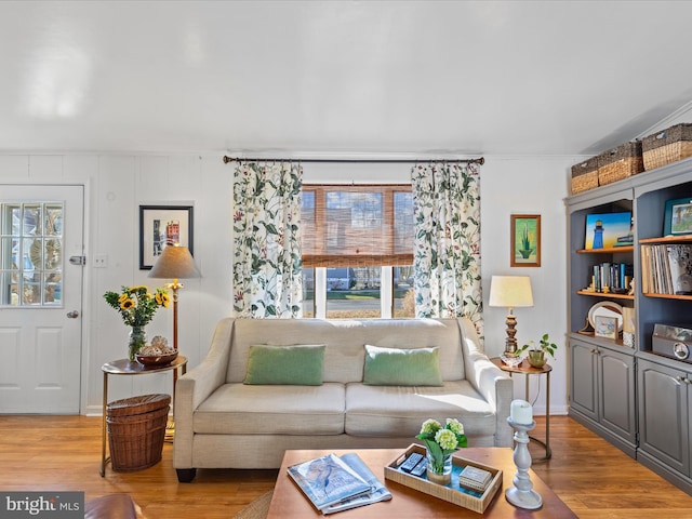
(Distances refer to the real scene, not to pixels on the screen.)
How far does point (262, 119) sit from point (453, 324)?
2162 mm

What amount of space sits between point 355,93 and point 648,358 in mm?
2539

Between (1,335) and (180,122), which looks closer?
(180,122)

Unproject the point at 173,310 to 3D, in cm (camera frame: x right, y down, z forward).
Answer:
(-143, 43, 316)

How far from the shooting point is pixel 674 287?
93.9 inches

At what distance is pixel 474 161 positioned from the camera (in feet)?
11.0

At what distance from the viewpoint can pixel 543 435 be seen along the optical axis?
9.71 feet

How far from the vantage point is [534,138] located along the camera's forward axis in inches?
121

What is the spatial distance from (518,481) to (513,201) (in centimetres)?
250

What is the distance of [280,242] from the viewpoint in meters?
3.30

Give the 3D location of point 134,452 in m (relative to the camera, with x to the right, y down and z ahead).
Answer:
(-1.36, 1.24, 2.46)

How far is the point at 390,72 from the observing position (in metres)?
2.09

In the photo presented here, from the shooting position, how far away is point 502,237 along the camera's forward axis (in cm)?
342

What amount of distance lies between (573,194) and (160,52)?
3.29 metres

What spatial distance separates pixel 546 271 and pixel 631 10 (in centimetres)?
222

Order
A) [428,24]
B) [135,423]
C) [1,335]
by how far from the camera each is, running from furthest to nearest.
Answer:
[1,335] > [135,423] > [428,24]

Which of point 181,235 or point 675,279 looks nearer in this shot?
point 675,279

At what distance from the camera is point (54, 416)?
330cm

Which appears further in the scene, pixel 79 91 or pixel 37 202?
pixel 37 202

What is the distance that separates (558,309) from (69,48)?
3902 millimetres

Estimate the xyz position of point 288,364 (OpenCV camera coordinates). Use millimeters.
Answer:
(-421, 767, 2771)

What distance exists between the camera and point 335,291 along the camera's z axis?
347 centimetres

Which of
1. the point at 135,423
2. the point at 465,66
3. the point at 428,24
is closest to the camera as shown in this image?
the point at 428,24
